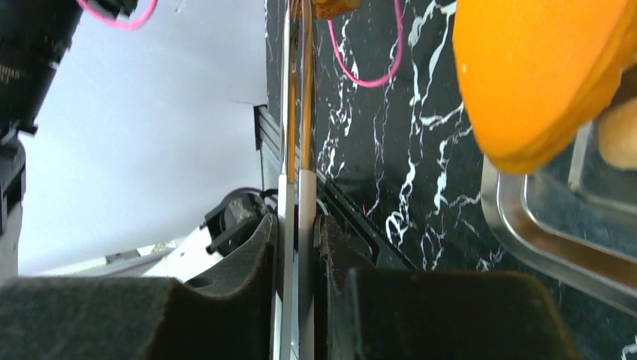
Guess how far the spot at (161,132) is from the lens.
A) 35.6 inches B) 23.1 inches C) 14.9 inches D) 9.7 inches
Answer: B) 23.1 inches
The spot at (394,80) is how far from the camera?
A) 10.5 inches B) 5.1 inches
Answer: A) 10.5 inches
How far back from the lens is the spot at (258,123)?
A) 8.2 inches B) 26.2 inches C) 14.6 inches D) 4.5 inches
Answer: B) 26.2 inches
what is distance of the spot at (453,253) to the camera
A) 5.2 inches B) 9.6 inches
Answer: B) 9.6 inches
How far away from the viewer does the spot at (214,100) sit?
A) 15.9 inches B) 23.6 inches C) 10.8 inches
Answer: B) 23.6 inches
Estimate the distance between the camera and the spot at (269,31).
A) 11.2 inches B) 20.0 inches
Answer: B) 20.0 inches
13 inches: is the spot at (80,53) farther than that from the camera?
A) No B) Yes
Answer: B) Yes
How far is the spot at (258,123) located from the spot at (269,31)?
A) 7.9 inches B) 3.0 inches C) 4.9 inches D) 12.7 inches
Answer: A) 7.9 inches
